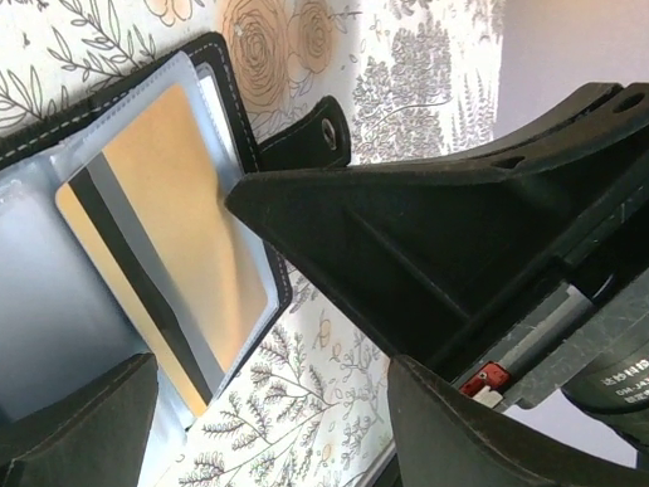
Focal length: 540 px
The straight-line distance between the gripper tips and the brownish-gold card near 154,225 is 5 cm.
